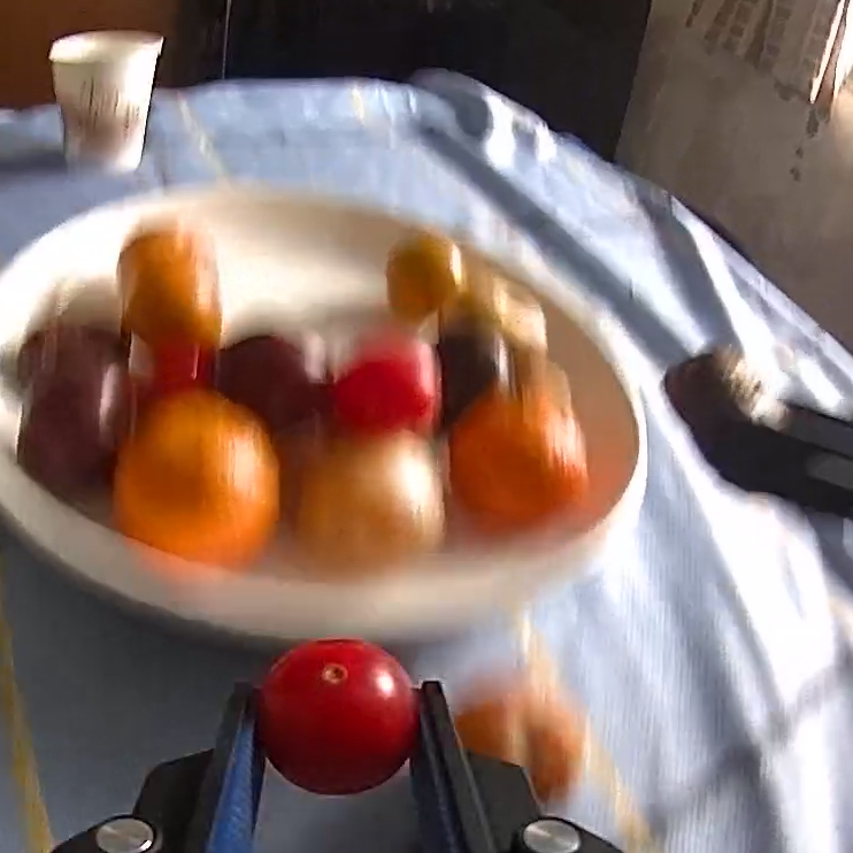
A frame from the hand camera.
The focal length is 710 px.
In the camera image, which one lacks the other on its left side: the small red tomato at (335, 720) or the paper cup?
The paper cup.
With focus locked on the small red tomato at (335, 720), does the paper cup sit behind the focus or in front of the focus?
Behind the focus.
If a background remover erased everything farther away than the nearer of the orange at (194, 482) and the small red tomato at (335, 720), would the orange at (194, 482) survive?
No.
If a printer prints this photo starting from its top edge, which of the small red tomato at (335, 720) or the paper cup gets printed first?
The paper cup.
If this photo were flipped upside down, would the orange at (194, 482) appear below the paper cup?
No.
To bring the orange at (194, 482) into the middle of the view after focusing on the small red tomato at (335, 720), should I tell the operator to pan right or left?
Left.
